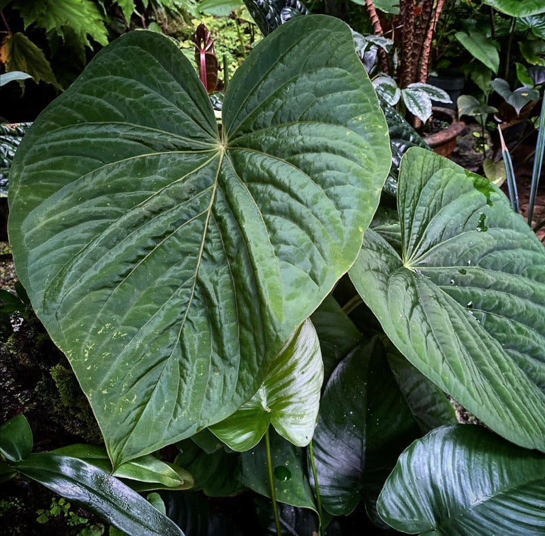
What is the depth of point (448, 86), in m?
2.500
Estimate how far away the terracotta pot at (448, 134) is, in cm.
182.2
